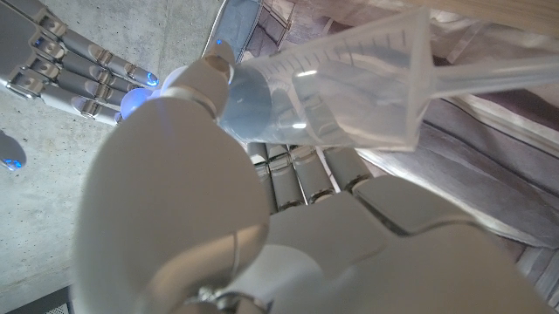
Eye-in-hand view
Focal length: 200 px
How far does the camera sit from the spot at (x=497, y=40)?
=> 14.1 inches
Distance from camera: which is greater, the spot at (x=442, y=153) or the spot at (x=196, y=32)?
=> the spot at (x=196, y=32)
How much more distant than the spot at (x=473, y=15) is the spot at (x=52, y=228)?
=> 18.6 inches
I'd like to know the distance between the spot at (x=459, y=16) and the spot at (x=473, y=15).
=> 1.0 inches
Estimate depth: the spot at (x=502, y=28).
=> 14.0 inches
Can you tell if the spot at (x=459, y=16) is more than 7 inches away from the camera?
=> yes
